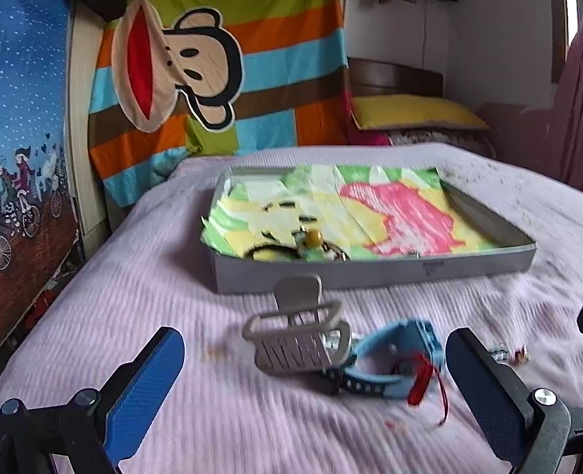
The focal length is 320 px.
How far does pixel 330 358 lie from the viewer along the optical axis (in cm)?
17.1

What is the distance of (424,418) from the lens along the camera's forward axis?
0.455ft

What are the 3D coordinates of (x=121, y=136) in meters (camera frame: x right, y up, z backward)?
(-0.741, 0.430, -1.171)

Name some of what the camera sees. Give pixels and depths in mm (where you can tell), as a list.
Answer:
- blue wristwatch (386, 362): 196 mm
- small trinket (512, 352): 193 mm
- grey tray (422, 270): 254 mm
- yellow pillow (417, 112): 1244 mm
- red thread (422, 387)
- striped monkey blanket (228, 53): 1380 mm

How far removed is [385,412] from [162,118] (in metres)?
1.33

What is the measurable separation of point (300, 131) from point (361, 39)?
28.91 inches

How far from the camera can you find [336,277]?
0.24 m

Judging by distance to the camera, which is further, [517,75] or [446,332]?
[517,75]

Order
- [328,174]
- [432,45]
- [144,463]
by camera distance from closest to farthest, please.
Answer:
1. [144,463]
2. [328,174]
3. [432,45]

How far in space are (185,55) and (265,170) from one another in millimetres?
1221

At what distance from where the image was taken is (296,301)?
0.658ft

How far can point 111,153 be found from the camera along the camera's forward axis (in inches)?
46.64

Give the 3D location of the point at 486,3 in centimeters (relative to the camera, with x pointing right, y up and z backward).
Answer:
(106.4, 134.1, -114.7)

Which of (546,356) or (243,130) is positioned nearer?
(546,356)

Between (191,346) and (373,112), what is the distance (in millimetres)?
1348

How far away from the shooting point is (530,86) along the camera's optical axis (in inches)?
39.37

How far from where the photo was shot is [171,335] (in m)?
0.10

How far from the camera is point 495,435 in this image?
2.32 inches
